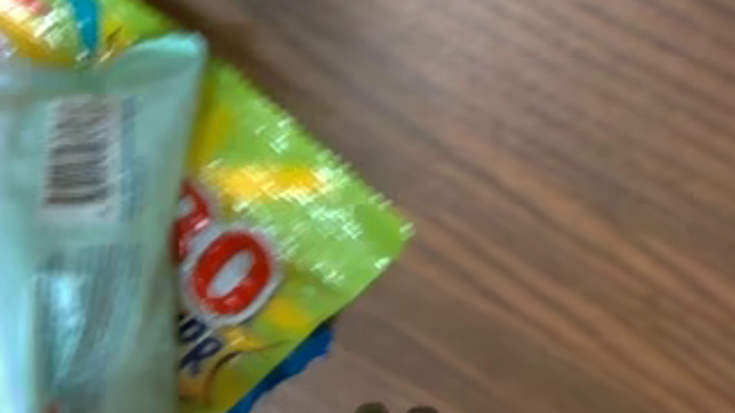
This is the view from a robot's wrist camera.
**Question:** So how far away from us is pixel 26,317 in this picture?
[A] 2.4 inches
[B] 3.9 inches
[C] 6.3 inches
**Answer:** [C]

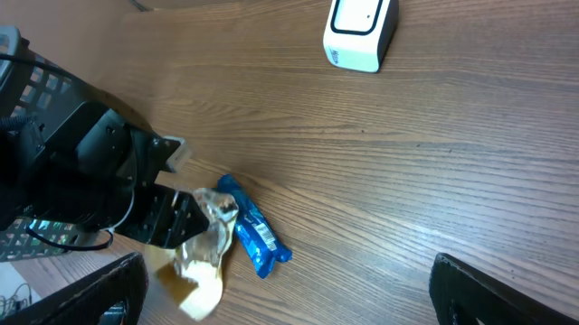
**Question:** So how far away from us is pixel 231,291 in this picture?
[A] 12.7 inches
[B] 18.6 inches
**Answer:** [B]

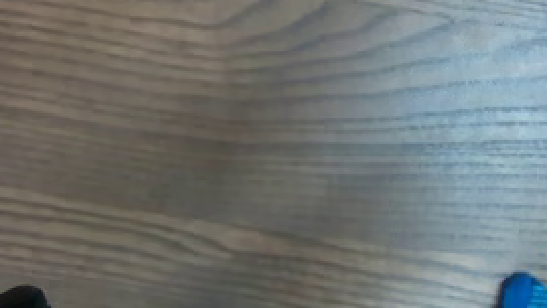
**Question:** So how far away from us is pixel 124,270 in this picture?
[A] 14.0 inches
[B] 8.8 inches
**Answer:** [A]

